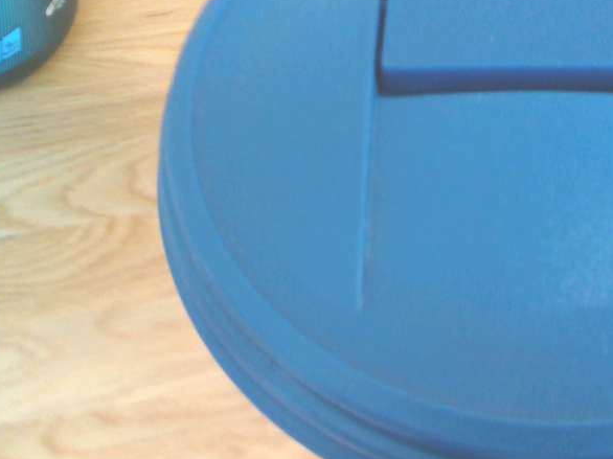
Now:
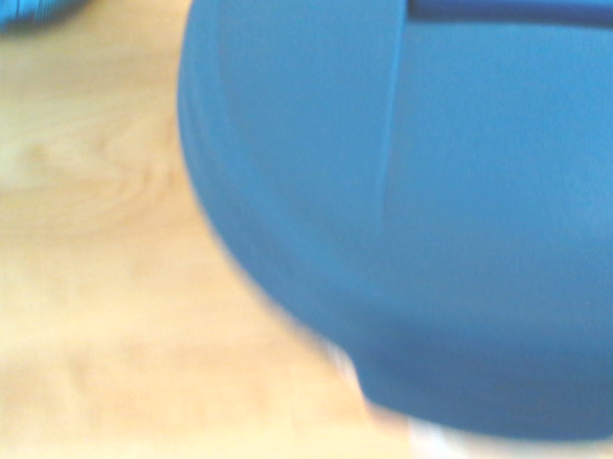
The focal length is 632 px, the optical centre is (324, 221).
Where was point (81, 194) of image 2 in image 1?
[43, 242]
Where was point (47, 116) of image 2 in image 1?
[9, 167]
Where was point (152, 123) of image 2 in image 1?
[114, 168]
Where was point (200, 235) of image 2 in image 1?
[165, 275]
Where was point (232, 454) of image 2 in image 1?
out of view
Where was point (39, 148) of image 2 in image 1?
[1, 199]
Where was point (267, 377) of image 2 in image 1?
[237, 414]
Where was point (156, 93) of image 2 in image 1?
[118, 139]
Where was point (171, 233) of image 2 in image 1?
[135, 275]
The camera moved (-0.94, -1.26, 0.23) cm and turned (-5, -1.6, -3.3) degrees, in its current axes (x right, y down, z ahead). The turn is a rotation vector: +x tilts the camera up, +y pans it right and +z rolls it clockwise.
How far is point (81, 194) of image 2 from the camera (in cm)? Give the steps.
Same point in image 1: (43, 242)
Lens distortion: small
Without the rotation = (43, 242) rotated by (5, 1.6, 3.3) degrees = (64, 171)
Shift in y = 171 − 194 = -23 px
Pixels from centre = 171 − 221 = -50 px
Depth = (focal length × move down − pixels from centre × move ahead) / shift = (632 × (-1.26) − (-50) × 0.23) / (-23) = (-796.32 − (-11.5)) / (-23) = -784.82 / (-23) = 34.1 cm
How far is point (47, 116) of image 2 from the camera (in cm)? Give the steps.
Same point in image 1: (9, 167)
Lens distortion: small
Without the rotation = (9, 167) rotated by (5, 1.6, 3.3) degrees = (32, 94)
Shift in y = 94 − 116 = -22 px
Pixels from centre = 94 − 221 = -127 px
Depth = (focal length × move down − pixels from centre × move ahead) / shift = (632 × (-1.26) − (-127) × 0.23) / (-22) = (-796.32 − (-29.21)) / (-22) = -767.11 / (-22) = 34.9 cm
